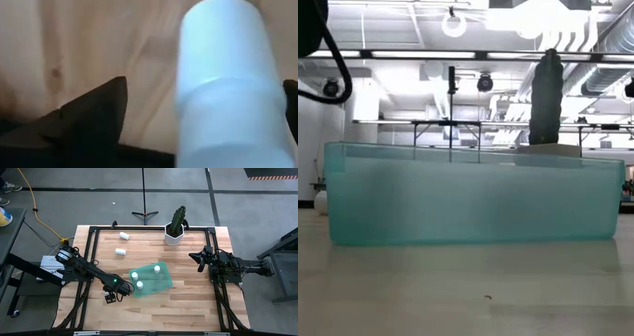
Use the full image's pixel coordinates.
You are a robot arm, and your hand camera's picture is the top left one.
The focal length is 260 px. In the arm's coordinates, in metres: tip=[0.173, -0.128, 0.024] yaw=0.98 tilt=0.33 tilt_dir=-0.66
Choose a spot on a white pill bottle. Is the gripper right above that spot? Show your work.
White pill bottle: pixel (225, 62)
Spot straight below the gripper: (206, 37)
Error right in the picture ≈ 0.003 m
Error up in the picture ≈ 0.024 m (measured in the arm's xy plane; from this camera angle, the point appears below the landing spot)
Picture right, in the arm's axes = (cos(yaw), sin(yaw)) = (cos(0.98), sin(0.98)) = (0.557, 0.830)
Picture up, in the arm's axes = (-sin(yaw), cos(yaw)) = (-0.830, 0.557)
Move = error right · picture right + error up · picture up = 0.003 · (0.557, 0.830) + 0.024 · (-0.830, 0.557) = (-0.018, 0.016) m
Target = tip + move = (0.173, -0.128) + (-0.018, 0.016) = (0.155, -0.112) m
Length of the move = √((-0.018)² + 0.016²) = 0.024 m
Lined up (within 0.02 m)? 0.024 ≥ 0.02, so no
